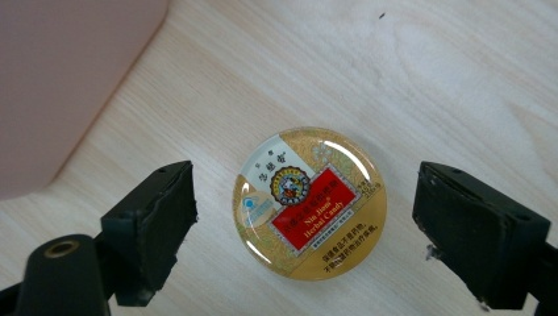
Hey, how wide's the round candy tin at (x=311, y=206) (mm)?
The round candy tin at (x=311, y=206): about 67 mm.
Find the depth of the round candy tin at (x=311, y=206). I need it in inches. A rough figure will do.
5 in or so.
